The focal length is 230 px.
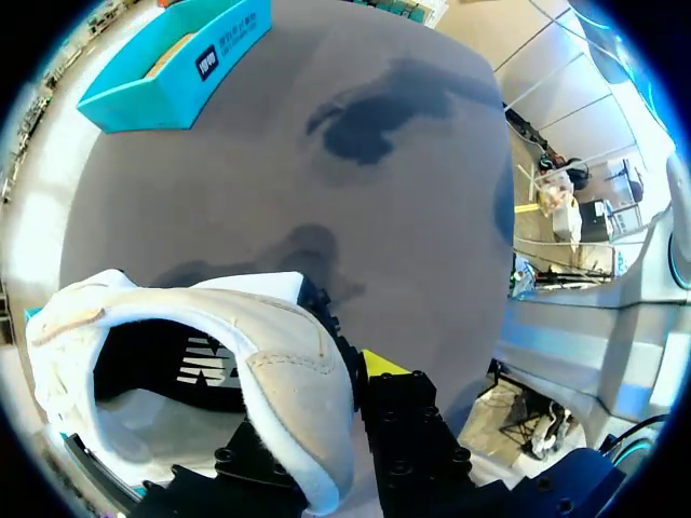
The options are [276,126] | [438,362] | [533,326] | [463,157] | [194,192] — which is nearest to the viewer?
[194,192]

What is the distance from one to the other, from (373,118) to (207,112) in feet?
0.952

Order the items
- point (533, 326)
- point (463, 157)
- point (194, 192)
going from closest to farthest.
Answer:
1. point (194, 192)
2. point (463, 157)
3. point (533, 326)

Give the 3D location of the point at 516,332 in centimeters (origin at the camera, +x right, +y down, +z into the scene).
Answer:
(54.1, 21.5, 54.1)

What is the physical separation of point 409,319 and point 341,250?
5.67 inches

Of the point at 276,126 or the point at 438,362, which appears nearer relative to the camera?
the point at 276,126

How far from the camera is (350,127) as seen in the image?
0.321 metres

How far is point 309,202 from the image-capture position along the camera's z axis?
1.001ft

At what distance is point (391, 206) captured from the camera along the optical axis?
12.84 inches

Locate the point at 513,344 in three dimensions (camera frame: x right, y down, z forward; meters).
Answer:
(0.535, 0.254, 0.541)

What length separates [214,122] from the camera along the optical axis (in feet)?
0.922

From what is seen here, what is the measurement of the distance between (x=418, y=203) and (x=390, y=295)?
14.9cm

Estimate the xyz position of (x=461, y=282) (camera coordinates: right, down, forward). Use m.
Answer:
(0.196, 0.030, 0.343)

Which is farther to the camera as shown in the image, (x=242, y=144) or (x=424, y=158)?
(x=424, y=158)

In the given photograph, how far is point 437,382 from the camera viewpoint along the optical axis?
33.1 cm

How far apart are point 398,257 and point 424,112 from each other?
0.293 metres

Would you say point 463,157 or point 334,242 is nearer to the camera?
point 334,242

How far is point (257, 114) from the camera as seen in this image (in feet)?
0.967

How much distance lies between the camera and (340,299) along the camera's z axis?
0.308 m

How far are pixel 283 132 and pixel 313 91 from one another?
107mm

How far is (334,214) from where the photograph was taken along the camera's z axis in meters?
0.311

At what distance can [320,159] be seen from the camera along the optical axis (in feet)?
1.017

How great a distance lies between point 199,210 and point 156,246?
3.67 inches
